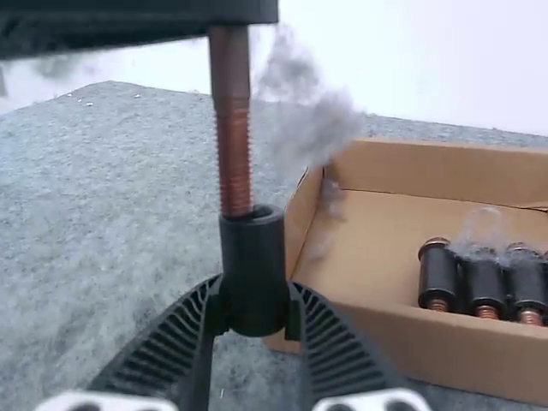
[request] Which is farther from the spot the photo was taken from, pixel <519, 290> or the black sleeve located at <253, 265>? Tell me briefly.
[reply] Of the two, pixel <519, 290> and the black sleeve located at <253, 265>, the farther is pixel <519, 290>.
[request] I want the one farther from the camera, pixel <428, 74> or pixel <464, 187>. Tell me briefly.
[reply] Seen from the camera, of pixel <428, 74> and pixel <464, 187> the further one is pixel <428, 74>.
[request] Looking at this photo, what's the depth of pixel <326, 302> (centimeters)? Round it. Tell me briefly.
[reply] Relative to the camera, pixel <326, 302> sits at a depth of 10cm.
